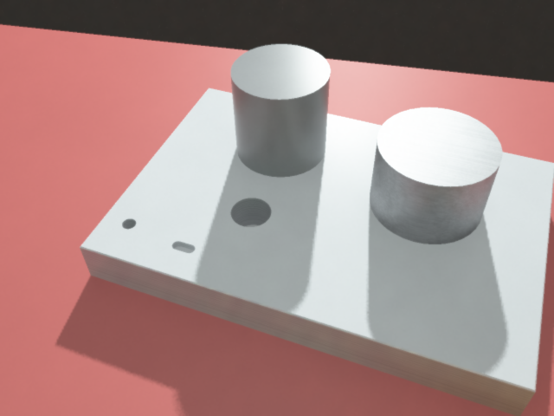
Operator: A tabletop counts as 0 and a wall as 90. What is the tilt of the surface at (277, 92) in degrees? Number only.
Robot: 0
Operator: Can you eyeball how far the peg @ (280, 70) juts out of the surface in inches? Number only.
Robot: 2
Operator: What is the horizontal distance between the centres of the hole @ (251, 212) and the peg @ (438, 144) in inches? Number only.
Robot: 3
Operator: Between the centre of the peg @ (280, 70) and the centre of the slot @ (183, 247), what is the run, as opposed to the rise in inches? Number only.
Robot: 3
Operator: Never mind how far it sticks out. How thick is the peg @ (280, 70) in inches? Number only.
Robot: 2
